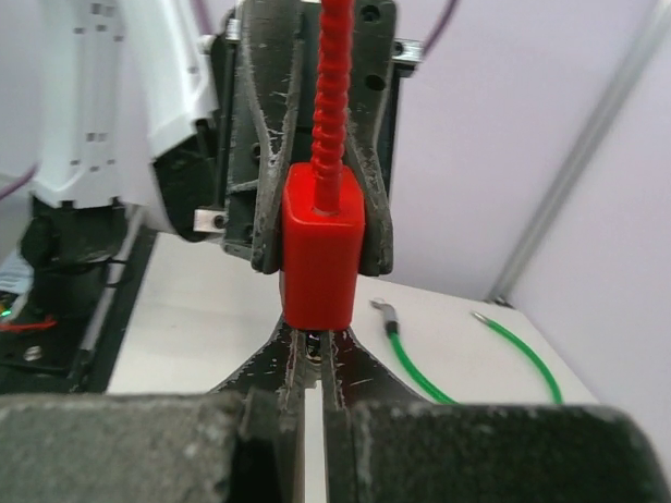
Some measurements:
distance from camera to pixel [631, 323]? Use centimetres.
73
How far away from the viewer does pixel [446, 125] sit? Use centimetres.
81
How far is pixel [446, 125] from pixel [289, 223]? Use centimetres.
77
